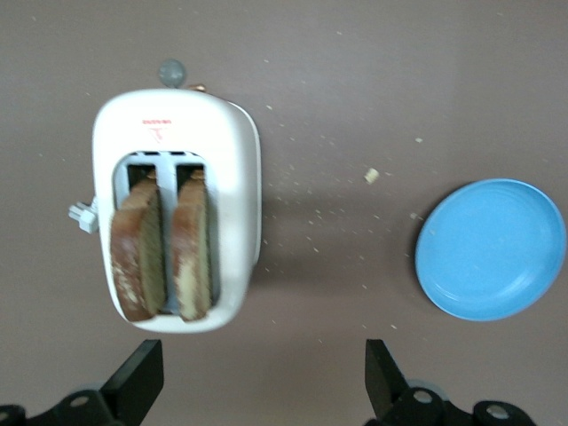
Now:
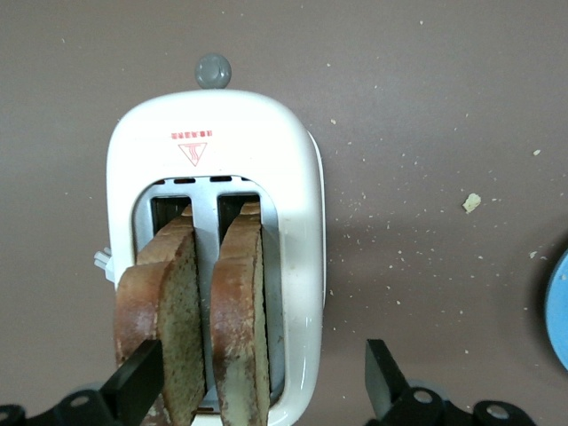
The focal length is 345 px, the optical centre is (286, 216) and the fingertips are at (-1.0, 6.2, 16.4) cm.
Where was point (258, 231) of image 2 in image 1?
[203, 190]
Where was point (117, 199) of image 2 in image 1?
[102, 164]
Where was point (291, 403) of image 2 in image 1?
[225, 307]
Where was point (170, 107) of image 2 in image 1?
[141, 101]
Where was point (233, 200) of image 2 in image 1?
[187, 168]
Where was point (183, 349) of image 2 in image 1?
[151, 266]
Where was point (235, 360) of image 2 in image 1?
[186, 265]
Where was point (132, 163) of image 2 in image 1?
[113, 139]
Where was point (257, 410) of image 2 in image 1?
[199, 296]
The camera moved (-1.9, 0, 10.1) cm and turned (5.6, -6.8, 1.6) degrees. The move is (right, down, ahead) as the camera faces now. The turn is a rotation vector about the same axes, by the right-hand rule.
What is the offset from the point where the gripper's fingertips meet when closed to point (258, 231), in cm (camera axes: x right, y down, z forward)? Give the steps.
Same point in image 1: (203, 190)
Lens distortion: small
Corrected for the turn = (203, 190) rotated by (-5.6, 6.8, -1.6) degrees = (245, 226)
Disparity in x = 245 − 258 = -13 px
Pixels from centre = 245 − 286 = -41 px
Depth = (focal length × move right − pixels from centre × move ahead) ÷ disparity = (345 × (-1.9) − (-41) × 10.1) ÷ (-13) = (-655.5 − (-414.1)) ÷ (-13) = -241.4 ÷ (-13) = 18.6 cm
Right of the camera = (x − centre x) × depth ÷ focal length = (258 − 286) × 18.6 ÷ 345 = -1.5 cm
Down from the camera = (y − centre y) × depth ÷ focal length = (231 − 216) × 18.6 ÷ 345 = 0.8 cm
Offset = (right, down, depth) − fingertips = (-1.5, 0.8, 18.6) − (-1.0, 6.2, 16.4) = (-0.5, -5.4, 2.2) cm
Would closing now pinch that exact spot? no
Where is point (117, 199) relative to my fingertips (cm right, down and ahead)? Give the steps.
Same point in image 1: (102, 164)
Lens distortion: small
Corrected for the turn = (102, 164) rotated by (-5.6, 6.8, -1.6) degrees = (152, 204)
Disparity in x = 152 − 117 = 35 px
Pixels from centre = 152 − 286 = -134 px
Depth = (focal length × move right − pixels from centre × move ahead) ÷ disparity = (345 × (-1.9) − (-134) × 10.1) ÷ 35 = (-655.5 − (-1353.4)) ÷ 35 = 697.9 ÷ 35 = 19.9 cm
Right of the camera = (x − centre x) × depth ÷ focal length = (117 − 286) × 19.9 ÷ 345 = -9.7 cm
Down from the camera = (y − centre y) × depth ÷ focal length = (199 − 216) × 19.9 ÷ 345 = -1.0 cm
Offset = (right, down, depth) − fingertips = (-9.7, -1.0, 19.9) − (-1.0, 6.2, 16.4) = (-8.7, -7.2, 3.5) cm
Would closing now pinch that exact spot? no
